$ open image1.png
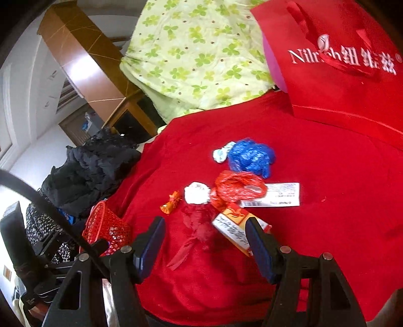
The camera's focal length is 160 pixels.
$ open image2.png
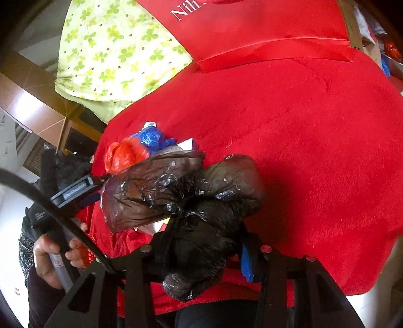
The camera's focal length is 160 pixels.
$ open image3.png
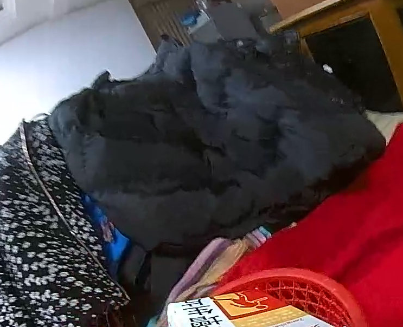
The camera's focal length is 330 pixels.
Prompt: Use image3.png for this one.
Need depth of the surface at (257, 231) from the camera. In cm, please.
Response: 52.8 centimetres

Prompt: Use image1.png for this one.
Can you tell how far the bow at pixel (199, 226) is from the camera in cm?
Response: 27.6 centimetres

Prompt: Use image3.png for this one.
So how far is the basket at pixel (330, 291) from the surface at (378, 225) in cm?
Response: 27.1 centimetres

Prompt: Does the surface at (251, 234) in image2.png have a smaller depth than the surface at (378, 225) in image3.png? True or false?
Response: True

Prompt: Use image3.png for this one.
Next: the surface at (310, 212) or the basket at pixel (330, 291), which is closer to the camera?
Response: The basket at pixel (330, 291)

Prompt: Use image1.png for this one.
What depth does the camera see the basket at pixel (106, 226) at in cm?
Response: 37.1 centimetres

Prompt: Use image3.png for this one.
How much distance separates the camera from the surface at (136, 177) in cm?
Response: 55.8 centimetres

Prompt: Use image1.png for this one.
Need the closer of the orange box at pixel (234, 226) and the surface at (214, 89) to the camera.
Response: The orange box at pixel (234, 226)

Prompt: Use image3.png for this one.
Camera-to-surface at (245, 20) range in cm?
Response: 446.6 centimetres

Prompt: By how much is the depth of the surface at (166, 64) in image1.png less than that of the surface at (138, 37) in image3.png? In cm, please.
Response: 351.2 centimetres

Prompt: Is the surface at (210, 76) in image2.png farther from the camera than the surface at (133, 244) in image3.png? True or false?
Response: False

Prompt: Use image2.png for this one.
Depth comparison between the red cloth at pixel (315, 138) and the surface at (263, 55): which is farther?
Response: The surface at (263, 55)

